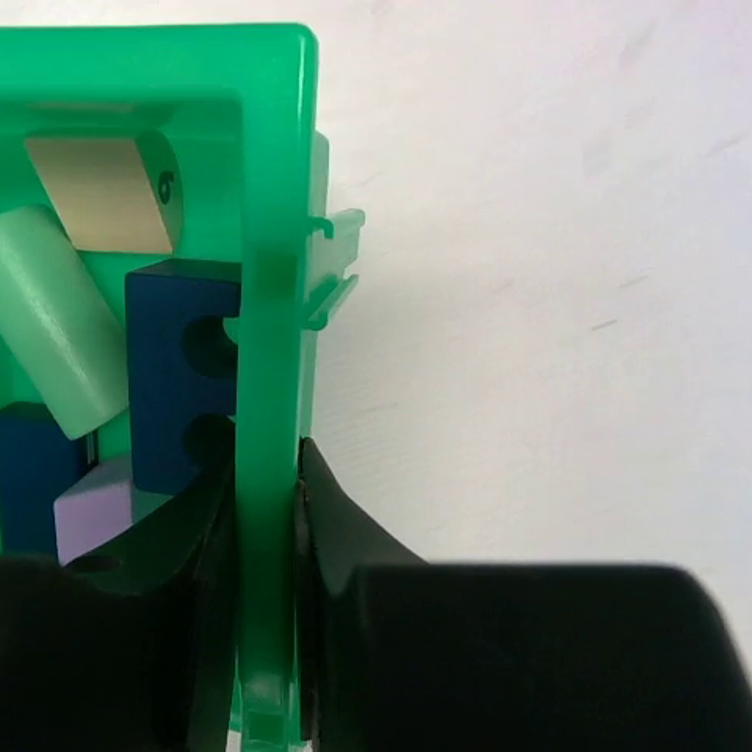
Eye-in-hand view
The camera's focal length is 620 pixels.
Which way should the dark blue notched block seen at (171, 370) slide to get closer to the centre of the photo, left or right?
right
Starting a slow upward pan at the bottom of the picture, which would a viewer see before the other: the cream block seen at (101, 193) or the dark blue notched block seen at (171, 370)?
the dark blue notched block
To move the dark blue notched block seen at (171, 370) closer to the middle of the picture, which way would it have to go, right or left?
right
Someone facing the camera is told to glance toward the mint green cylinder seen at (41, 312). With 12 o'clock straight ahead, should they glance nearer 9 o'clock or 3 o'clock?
3 o'clock
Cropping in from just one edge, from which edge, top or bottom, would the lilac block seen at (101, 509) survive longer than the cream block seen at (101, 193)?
top
